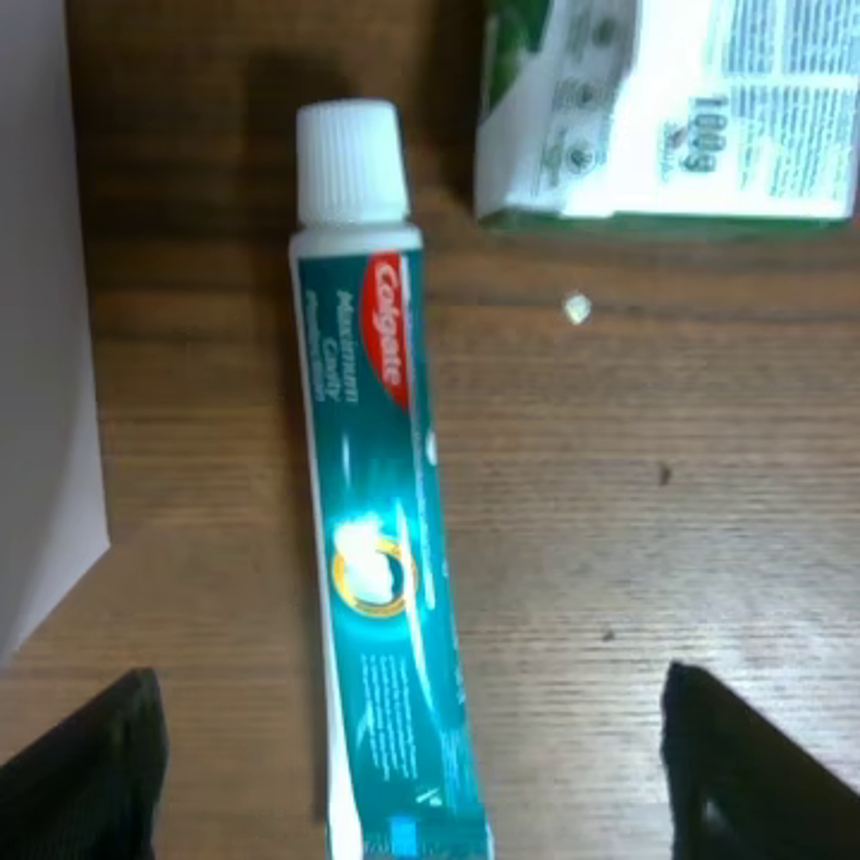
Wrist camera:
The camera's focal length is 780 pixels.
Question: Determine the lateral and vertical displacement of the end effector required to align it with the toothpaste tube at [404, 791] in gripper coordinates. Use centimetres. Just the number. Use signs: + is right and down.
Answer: (0.2, 5.2)

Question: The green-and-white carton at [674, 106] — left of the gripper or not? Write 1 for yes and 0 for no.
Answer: 0

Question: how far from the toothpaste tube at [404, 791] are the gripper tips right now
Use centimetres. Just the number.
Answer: 6.1

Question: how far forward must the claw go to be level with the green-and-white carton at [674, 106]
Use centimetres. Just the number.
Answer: 4.8

